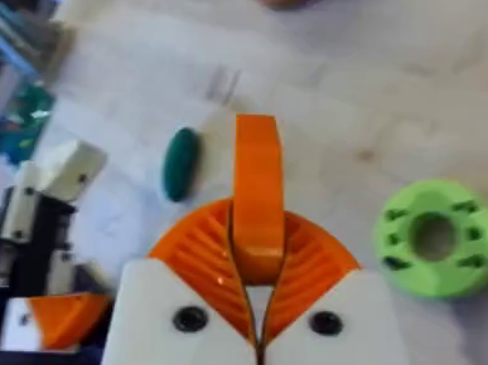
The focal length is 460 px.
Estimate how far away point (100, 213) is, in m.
0.664
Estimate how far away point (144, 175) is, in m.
0.621
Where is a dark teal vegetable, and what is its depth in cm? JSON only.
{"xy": [179, 164], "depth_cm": 54.2}
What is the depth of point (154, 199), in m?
0.594
